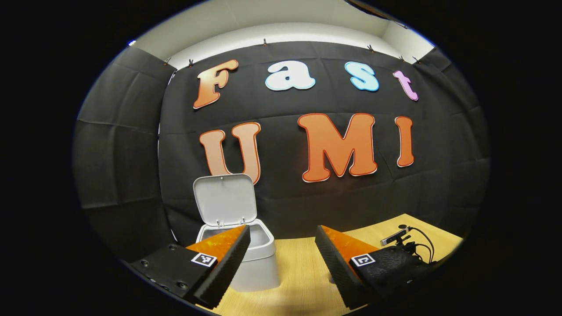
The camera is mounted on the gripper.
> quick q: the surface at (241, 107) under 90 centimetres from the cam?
Yes
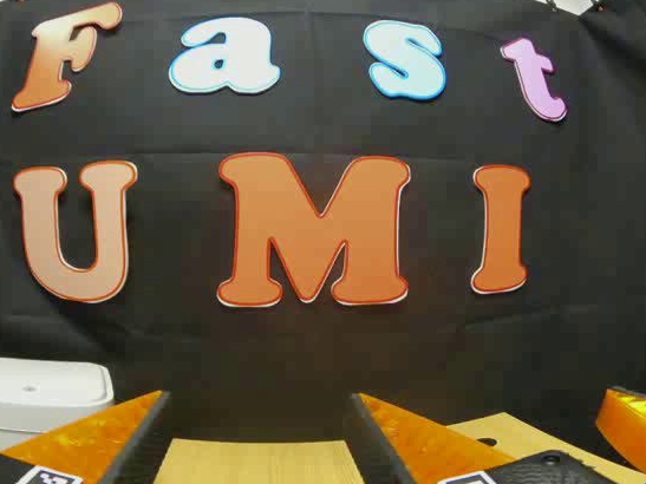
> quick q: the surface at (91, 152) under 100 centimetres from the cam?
Yes
